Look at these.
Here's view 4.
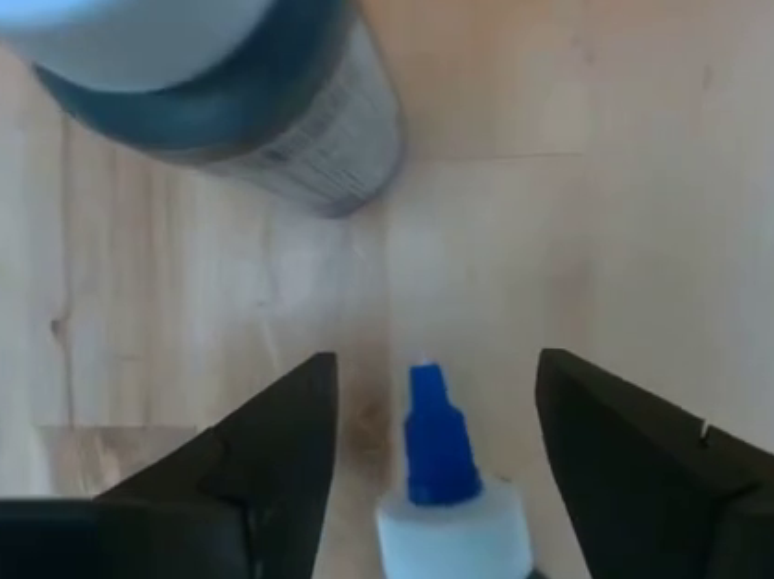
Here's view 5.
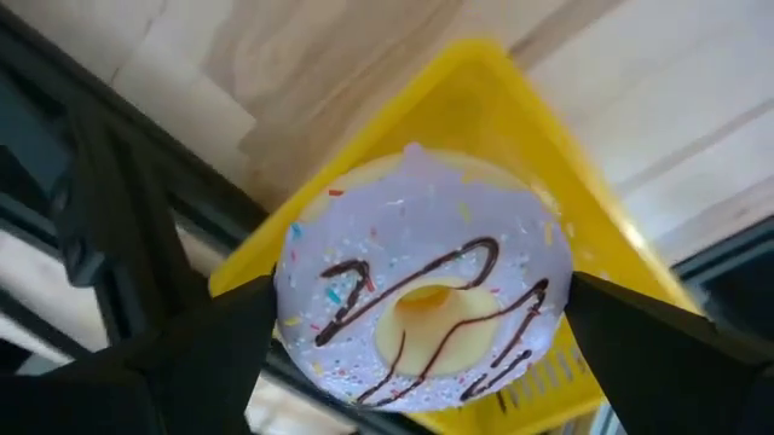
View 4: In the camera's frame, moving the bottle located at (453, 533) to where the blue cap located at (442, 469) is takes 1 millimetre to the left, 9 millimetres up and 6 millimetres forward.
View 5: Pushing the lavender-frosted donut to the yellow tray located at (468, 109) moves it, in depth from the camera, farther
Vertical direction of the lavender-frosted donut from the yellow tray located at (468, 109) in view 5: down
